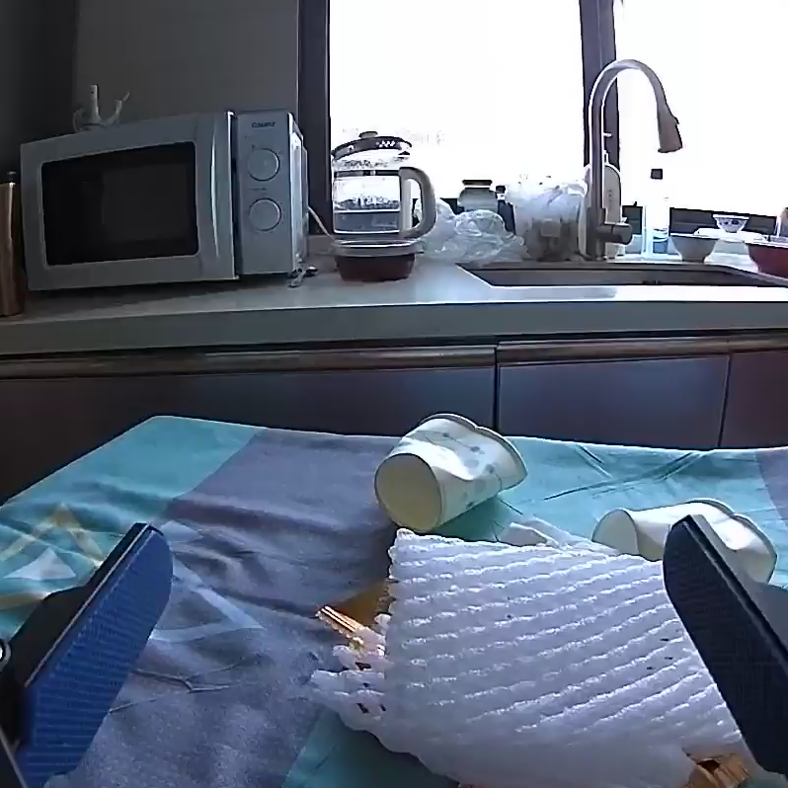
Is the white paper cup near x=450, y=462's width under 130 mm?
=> yep
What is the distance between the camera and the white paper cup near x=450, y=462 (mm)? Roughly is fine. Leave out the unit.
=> 369
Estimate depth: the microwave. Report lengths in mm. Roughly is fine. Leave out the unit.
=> 791
